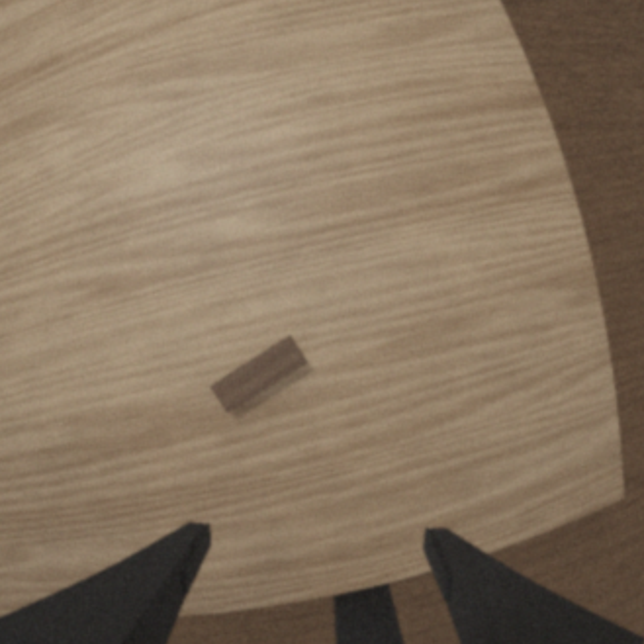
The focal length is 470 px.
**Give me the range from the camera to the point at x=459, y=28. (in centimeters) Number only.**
45.1

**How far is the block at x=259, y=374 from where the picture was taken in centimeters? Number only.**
43.8

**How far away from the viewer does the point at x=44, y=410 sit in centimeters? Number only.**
45.7

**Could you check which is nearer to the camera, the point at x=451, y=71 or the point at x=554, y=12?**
point at x=451, y=71

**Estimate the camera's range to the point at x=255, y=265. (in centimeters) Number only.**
45.5

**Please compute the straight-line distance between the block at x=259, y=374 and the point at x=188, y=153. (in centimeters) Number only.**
23.9

